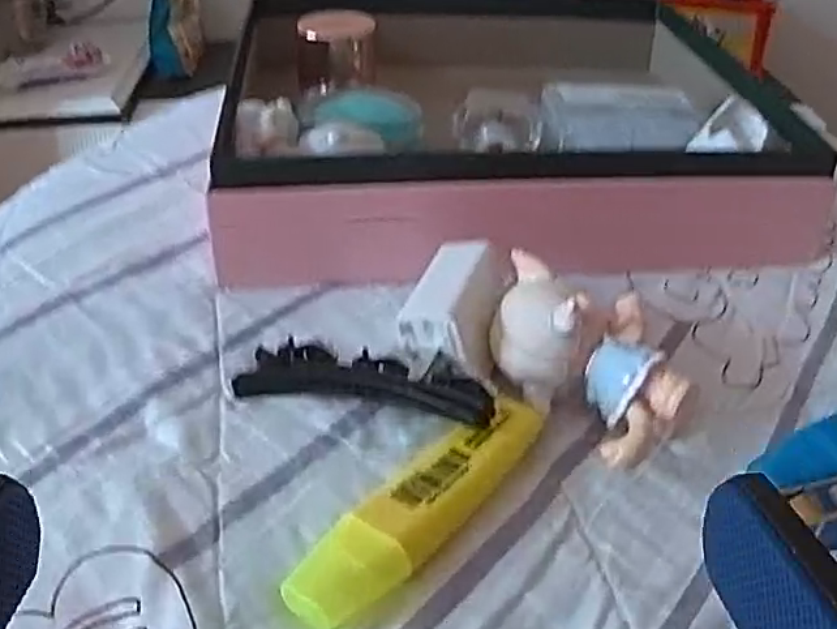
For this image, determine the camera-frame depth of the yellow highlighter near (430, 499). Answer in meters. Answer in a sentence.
In this image, the depth of the yellow highlighter near (430, 499) is roughly 0.227 m.

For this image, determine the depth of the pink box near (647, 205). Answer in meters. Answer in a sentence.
In this image, the depth of the pink box near (647, 205) is roughly 0.331 m.

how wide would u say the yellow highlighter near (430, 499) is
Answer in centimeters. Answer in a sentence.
The breadth of the yellow highlighter near (430, 499) is about 2.5 cm.

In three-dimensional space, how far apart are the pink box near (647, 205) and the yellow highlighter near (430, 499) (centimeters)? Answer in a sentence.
The pink box near (647, 205) and the yellow highlighter near (430, 499) sit about 17.2 cm from each other.

